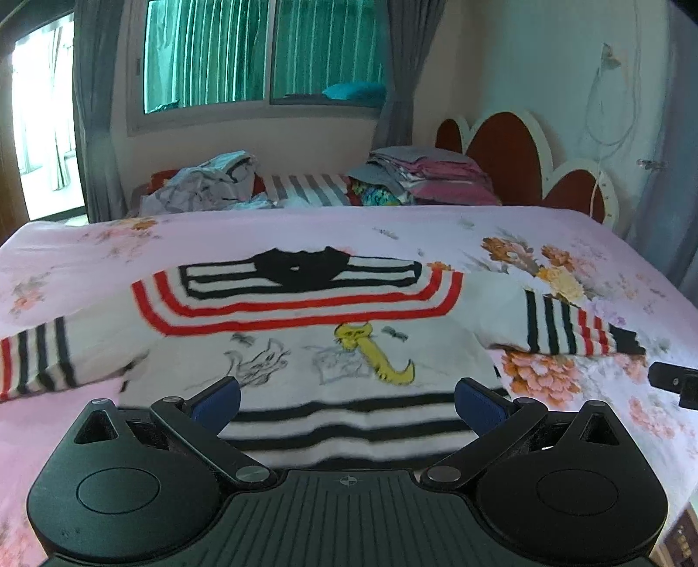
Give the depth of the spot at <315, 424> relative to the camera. 30.0cm
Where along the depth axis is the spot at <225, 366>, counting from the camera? 34.8cm
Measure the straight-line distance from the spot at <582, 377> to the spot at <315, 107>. 201.8cm
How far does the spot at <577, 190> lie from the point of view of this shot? 106.0cm
